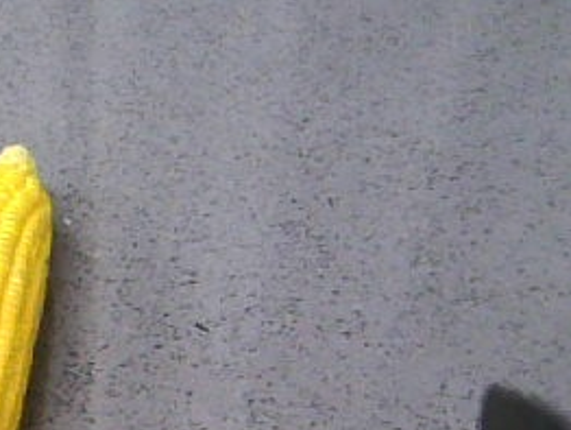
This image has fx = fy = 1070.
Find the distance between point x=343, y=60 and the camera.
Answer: About 22.5 inches
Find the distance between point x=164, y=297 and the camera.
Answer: About 16.4 inches
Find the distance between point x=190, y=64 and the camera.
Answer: About 21.9 inches
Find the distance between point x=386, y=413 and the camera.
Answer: About 15.2 inches
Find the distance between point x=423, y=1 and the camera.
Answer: About 24.9 inches
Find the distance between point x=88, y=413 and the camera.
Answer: About 14.5 inches
